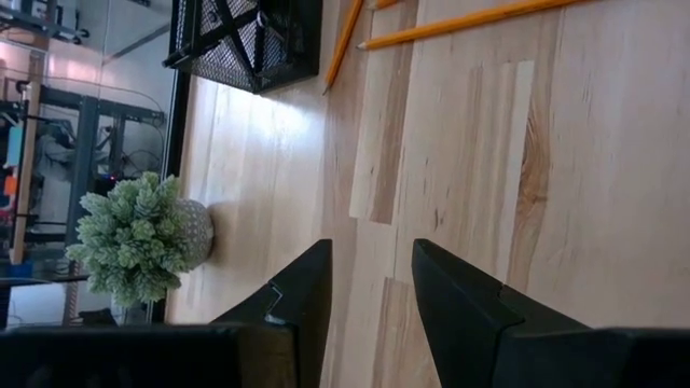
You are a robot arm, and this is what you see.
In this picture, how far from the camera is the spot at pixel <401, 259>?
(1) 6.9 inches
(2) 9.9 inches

2

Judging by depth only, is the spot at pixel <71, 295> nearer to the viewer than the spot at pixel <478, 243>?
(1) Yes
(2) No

2

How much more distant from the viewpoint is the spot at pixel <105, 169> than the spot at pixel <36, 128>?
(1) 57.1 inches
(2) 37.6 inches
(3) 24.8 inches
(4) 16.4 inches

4

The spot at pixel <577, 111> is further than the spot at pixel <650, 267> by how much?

0.9 inches.

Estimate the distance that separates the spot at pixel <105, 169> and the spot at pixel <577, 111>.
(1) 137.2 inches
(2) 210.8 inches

1

